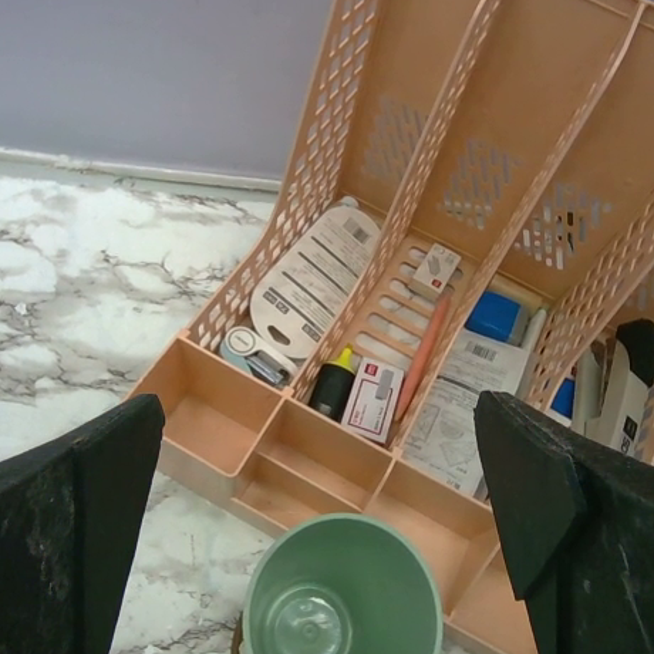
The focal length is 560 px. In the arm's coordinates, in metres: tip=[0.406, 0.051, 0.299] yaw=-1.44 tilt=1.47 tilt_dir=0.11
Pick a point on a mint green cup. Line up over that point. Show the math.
Mint green cup: pixel (343, 597)
Spot straight below the gripper: (281, 528)
Offset right in the image ≈ 0.049 m
Offset up in the image ≈ -0.012 m
Image right, in the arm's axes = (cos(yaw), sin(yaw)) = (cos(-1.44), sin(-1.44)) = (0.130, -0.991)
Image up, in the arm's axes = (-sin(yaw), cos(yaw)) = (0.991, 0.130)
Move = offset right * image right + offset up * image up = 0.049 * (0.130, -0.991) + (-0.012) * (0.991, 0.130) = (-0.006, -0.050) m
Goal = tip + move = (0.406, 0.051) + (-0.006, -0.050) = (0.400, 0.001) m
Length of the move = sqrt((-0.006)^2 + (-0.050)^2) = 0.050 m
Already lined up (within 0.02 m)? 0.050 >= 0.02, so no
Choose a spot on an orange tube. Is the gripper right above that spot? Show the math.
Orange tube: pixel (444, 302)
Spot straight below the gripper: (281, 528)
Offset right in the image ≈ 0.151 m
Offset up in the image ≈ 0.242 m
Image right, in the arm's axes = (cos(yaw), sin(yaw)) = (cos(-1.44), sin(-1.44)) = (0.130, -0.991)
Image up, in the arm's axes = (-sin(yaw), cos(yaw)) = (0.991, 0.130)
Move = offset right * image right + offset up * image up = 0.151 * (0.130, -0.991) + 0.242 * (0.991, 0.130) = (0.259, -0.118) m
Goal = tip + move = (0.406, 0.051) + (0.259, -0.118) = (0.665, -0.067) m
Length of the move = sqrt(0.259^2 + (-0.118)^2) = 0.285 m
Lined up (within 0.02 m)? 0.285 >= 0.02, so no
